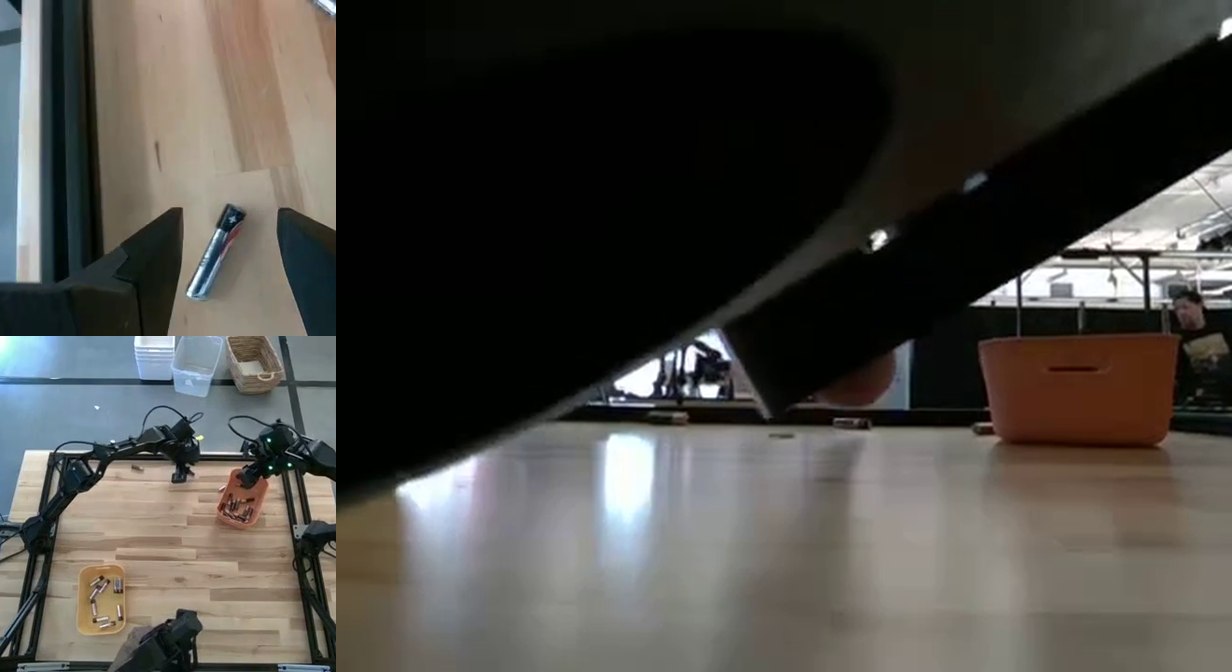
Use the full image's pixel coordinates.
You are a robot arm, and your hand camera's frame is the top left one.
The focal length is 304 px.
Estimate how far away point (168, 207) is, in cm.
14.4
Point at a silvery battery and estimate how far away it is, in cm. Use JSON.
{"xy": [215, 254], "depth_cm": 13.2}
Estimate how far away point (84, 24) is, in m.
0.168
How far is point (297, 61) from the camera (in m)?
0.155
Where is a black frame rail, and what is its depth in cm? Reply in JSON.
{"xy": [64, 140], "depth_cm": 14.6}
